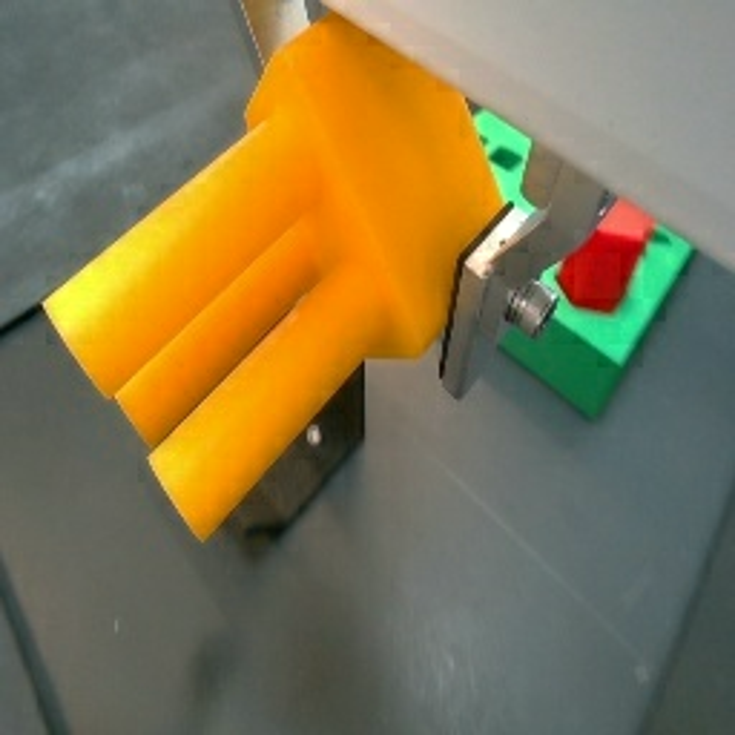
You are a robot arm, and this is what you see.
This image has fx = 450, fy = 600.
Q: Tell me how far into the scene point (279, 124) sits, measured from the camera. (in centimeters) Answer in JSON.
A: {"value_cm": 11.4}
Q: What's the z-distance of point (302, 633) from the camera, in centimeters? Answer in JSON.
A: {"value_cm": 26.7}
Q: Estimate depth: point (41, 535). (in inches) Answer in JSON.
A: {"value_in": 11.9}
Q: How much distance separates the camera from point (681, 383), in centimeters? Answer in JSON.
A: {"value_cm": 35.6}
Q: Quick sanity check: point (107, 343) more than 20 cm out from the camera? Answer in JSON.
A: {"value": false}
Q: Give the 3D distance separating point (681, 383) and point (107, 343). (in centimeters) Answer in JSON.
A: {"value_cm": 40.8}
